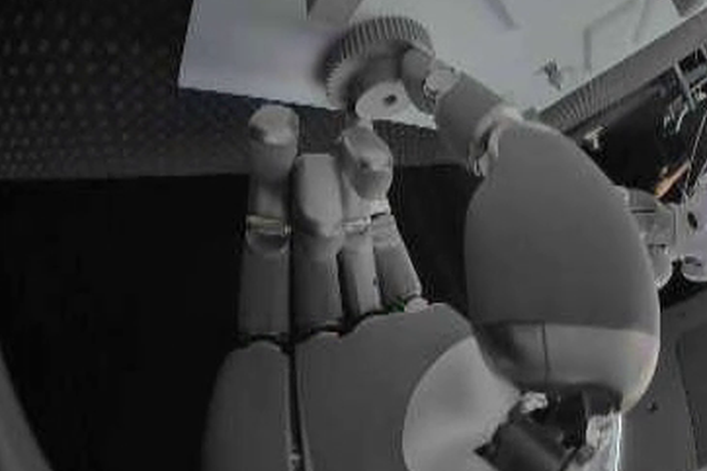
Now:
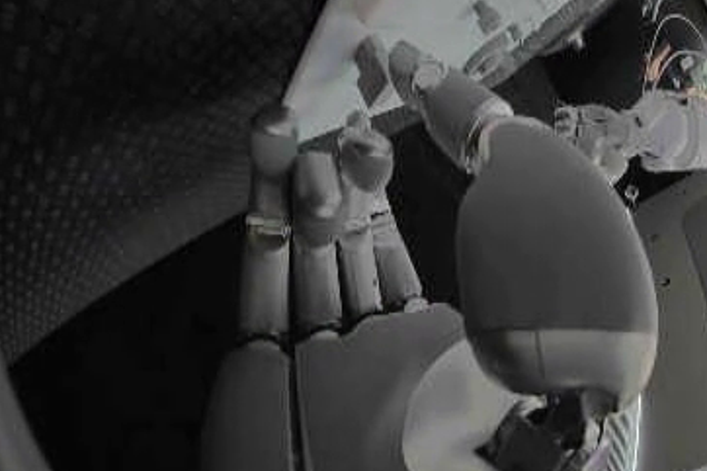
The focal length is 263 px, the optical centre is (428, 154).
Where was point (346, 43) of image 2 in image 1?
out of view
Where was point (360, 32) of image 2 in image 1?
out of view
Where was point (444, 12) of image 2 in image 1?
out of view
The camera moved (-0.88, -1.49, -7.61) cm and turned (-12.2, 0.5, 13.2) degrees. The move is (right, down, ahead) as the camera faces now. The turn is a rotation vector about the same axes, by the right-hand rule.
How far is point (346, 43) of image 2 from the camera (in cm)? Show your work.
Same point in image 1: out of view, so can't triangulate
Estimated depth ≈ 11.9 cm
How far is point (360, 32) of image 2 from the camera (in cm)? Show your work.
Same point in image 1: out of view, so can't triangulate
Estimated depth ≈ 11.8 cm
